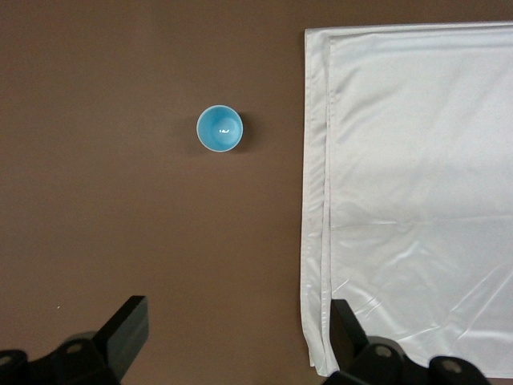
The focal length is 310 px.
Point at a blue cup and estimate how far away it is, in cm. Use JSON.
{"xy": [220, 124], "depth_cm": 57.6}
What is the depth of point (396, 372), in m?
0.095
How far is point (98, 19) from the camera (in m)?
0.565
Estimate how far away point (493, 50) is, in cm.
55.6
